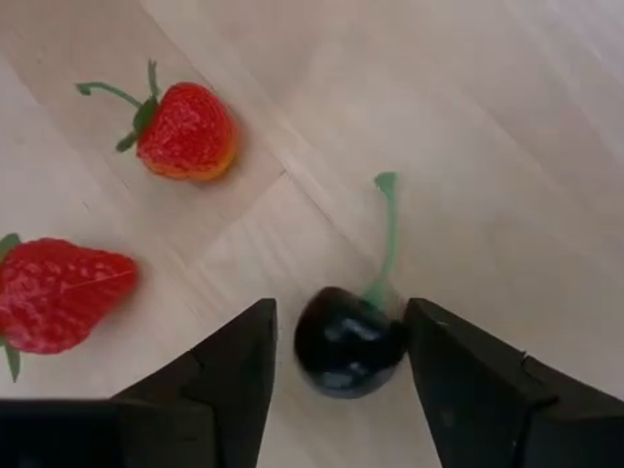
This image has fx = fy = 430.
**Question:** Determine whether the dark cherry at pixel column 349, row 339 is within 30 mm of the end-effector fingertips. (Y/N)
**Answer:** Y.

